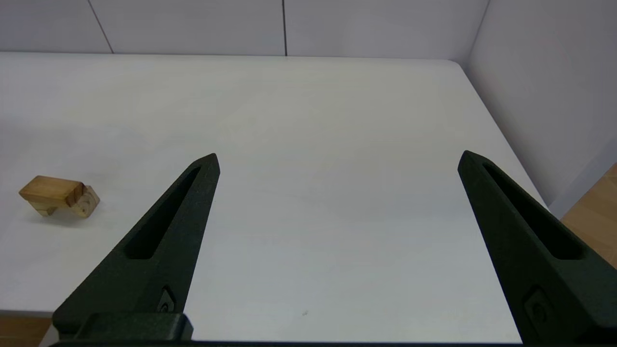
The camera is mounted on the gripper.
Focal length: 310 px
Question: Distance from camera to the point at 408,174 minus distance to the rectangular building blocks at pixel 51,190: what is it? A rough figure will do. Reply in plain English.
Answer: The point at 408,174 is more remote from the camera than the rectangular building blocks at pixel 51,190 by 3 inches.

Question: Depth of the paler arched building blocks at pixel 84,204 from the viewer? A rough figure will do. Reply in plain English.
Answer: Seen from the camera, the paler arched building blocks at pixel 84,204 lies at a depth of 15 inches.

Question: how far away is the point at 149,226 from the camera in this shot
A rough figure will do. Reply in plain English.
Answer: The z-distance from the camera to the point at 149,226 is 3 inches.

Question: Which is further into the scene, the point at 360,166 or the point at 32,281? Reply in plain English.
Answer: Checking the point at 360,166 against the point at 32,281, the farther from the camera turns out to be the point at 360,166.

